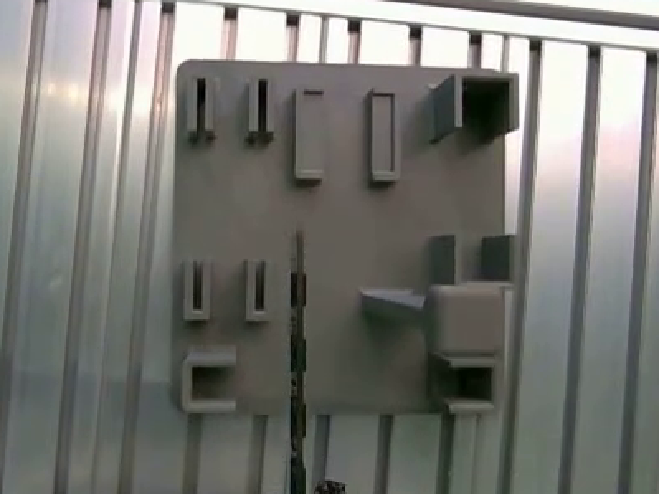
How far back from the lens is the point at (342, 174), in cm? 41.0
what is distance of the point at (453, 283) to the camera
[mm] 379
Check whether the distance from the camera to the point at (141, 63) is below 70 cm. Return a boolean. True
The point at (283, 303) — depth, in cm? 39.1
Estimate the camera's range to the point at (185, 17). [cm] 40.3
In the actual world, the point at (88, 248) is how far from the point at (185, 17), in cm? 15.7
